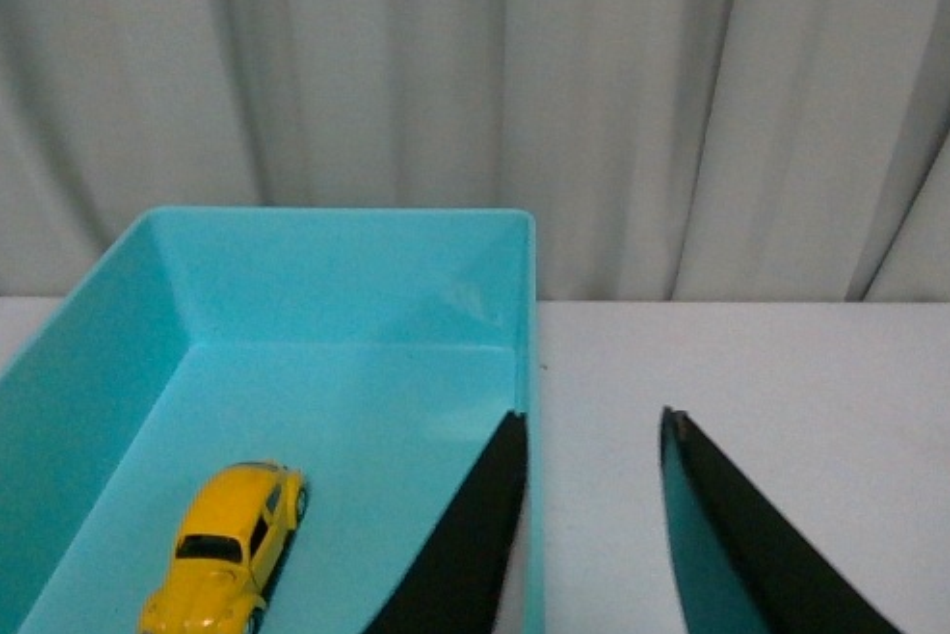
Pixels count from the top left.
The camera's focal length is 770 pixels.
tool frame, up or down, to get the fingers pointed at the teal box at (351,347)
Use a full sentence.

In the tool frame, the vertical direction toward the teal box at (351,347) is down.

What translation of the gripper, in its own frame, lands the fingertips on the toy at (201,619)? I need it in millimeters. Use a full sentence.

Measured from the fingertips in the tool frame, the toy at (201,619) lies 135 mm to the left, 215 mm down and 118 mm forward.

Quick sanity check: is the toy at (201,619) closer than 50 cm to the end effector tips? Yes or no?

yes

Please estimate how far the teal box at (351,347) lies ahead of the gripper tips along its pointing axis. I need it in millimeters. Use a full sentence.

Only counting the approach direction, the teal box at (351,347) is forward of the fingertip plane by 335 mm.

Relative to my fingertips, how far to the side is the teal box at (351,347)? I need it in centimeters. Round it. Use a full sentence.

Seen from the wrist camera, the teal box at (351,347) is offset from the fingertips by 11 cm to the left.

